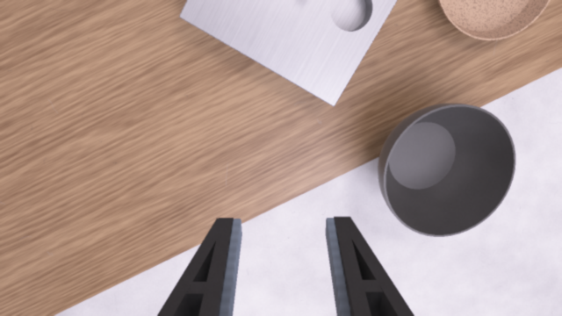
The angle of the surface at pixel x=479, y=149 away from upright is 31 degrees.
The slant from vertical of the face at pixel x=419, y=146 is 90 degrees.
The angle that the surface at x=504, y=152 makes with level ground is 83 degrees.
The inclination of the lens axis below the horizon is 72 degrees.
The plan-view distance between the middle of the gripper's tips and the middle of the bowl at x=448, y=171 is 14.2 cm.
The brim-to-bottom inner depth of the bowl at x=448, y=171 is 4.2 cm.
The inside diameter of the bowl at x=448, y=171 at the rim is 9.0 cm.
